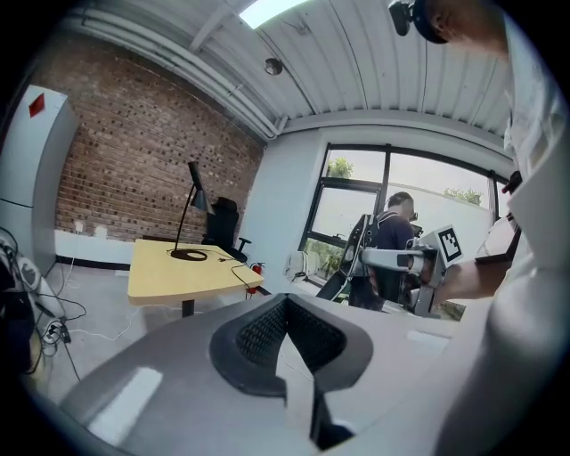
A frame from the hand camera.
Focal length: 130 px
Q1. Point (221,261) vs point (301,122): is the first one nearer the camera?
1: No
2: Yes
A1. 2

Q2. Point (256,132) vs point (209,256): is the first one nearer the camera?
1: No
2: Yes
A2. 1

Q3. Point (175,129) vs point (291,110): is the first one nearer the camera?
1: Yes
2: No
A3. 1

